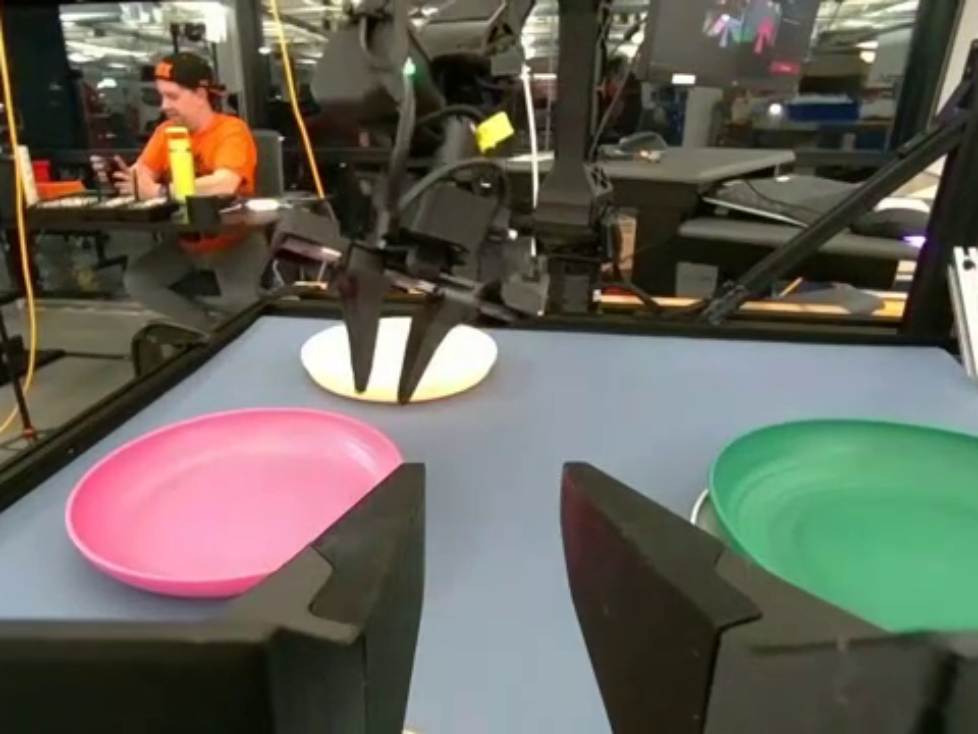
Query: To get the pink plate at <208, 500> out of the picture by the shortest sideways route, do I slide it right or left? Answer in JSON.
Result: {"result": "left"}
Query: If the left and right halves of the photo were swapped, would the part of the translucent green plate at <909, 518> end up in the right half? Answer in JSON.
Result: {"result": "no"}
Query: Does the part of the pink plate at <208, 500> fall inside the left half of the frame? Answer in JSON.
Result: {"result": "yes"}
